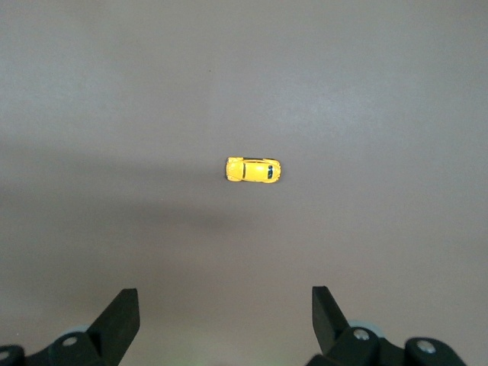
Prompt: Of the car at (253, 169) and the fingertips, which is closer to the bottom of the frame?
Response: the fingertips

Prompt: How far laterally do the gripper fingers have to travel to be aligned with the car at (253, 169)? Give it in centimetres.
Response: right by 2.9

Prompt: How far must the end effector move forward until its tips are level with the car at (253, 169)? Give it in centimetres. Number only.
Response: 41.2

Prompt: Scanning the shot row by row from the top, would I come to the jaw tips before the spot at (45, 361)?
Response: yes

